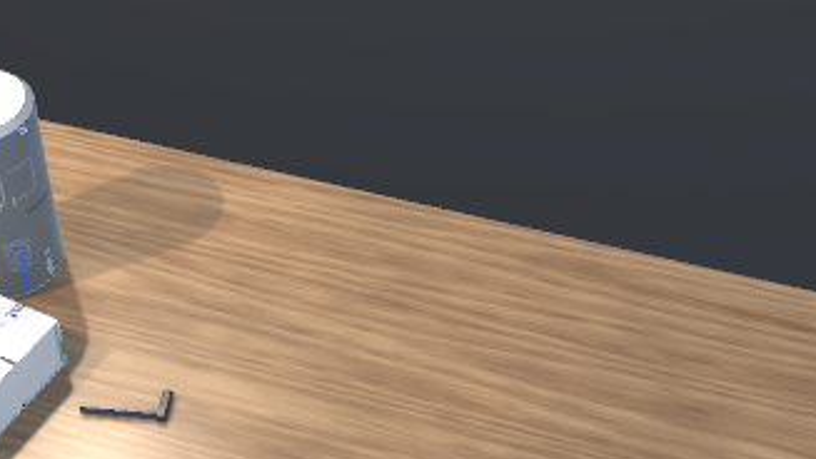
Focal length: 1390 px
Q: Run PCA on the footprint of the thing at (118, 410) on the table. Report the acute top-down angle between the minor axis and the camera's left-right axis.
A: 86°
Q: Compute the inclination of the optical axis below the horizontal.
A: 43°
